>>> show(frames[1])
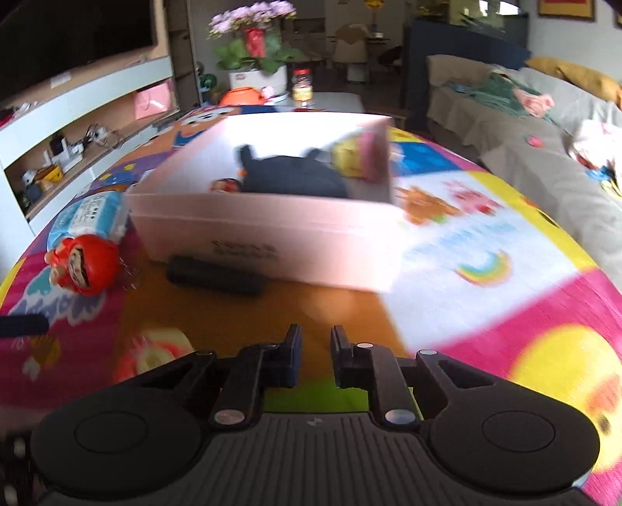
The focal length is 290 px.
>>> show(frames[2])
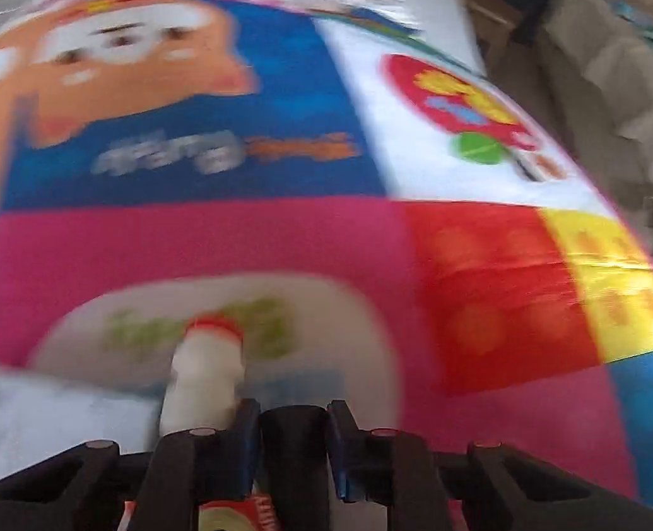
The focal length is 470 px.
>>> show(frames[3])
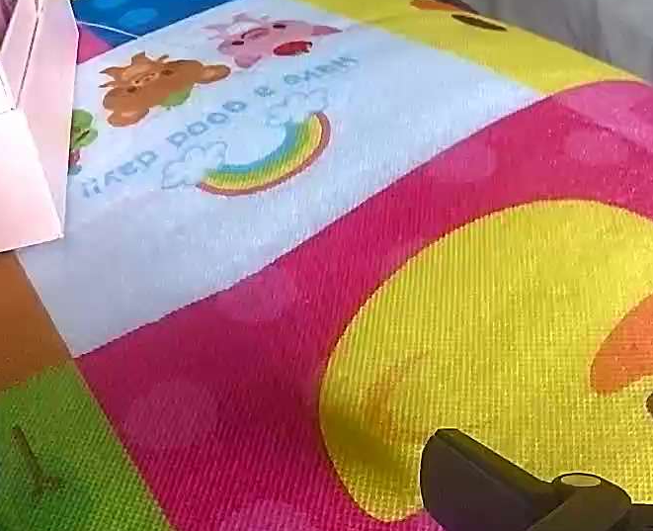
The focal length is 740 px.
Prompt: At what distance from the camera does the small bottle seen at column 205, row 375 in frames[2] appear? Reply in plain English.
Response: Somewhere near 12.4 cm.

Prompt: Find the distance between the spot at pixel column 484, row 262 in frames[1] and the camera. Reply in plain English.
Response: Depth: 20.7 cm.

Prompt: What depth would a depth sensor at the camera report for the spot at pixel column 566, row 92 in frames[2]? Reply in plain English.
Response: That's 122.8 cm.

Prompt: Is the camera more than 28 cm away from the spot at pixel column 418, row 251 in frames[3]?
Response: no

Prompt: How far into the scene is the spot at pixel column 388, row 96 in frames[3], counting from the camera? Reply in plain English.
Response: I'd say 27.9 cm.

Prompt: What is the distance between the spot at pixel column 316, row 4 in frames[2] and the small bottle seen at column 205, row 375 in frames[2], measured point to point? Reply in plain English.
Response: Close to 63.6 cm.

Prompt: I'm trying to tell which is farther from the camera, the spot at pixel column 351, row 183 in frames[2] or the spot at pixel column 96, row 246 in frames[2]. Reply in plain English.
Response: The spot at pixel column 351, row 183 in frames[2] is farther.

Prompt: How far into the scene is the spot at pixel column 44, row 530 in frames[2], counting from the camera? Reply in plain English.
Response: Approximately 4.9 cm.

